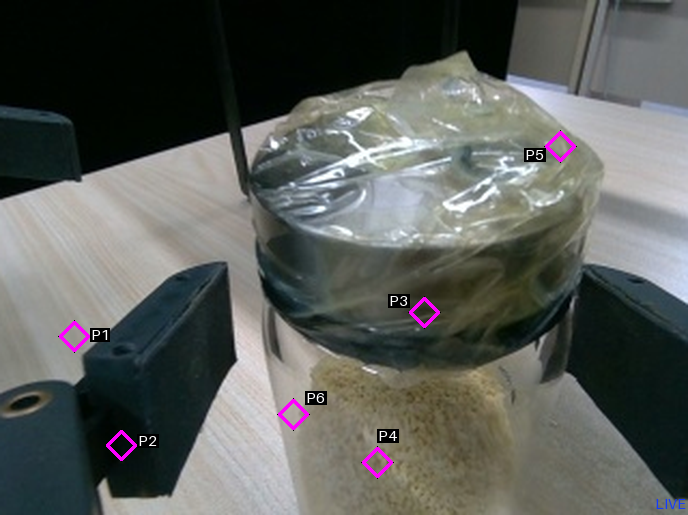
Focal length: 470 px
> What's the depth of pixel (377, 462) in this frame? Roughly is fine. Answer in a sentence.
That's 80mm.
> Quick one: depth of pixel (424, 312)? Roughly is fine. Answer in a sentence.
The camera is 60mm from pixel (424, 312).
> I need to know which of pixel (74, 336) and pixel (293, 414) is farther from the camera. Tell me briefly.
pixel (74, 336)
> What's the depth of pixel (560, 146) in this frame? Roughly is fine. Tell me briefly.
65mm or so.
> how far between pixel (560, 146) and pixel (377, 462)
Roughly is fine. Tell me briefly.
Just about 59mm.
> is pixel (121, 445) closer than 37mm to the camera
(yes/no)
no
